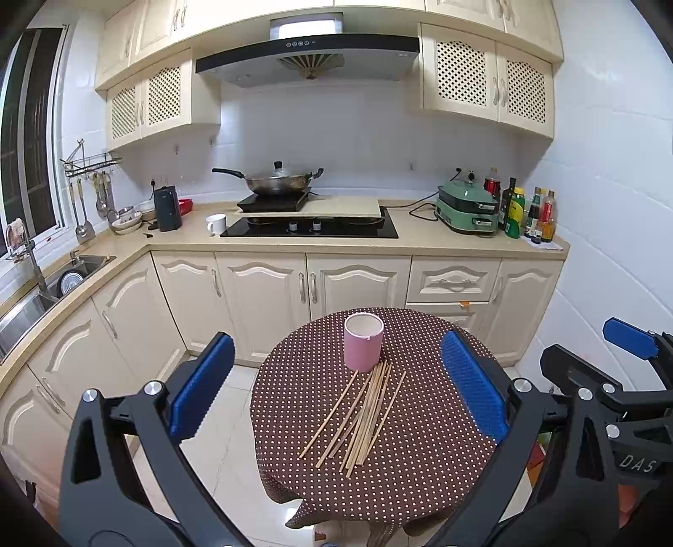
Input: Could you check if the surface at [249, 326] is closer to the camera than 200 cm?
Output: Yes
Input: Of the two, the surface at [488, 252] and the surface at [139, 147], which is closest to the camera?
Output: The surface at [488, 252]
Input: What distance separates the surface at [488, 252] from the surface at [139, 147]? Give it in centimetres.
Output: 217.3 cm
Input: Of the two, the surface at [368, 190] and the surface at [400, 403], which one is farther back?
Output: The surface at [368, 190]
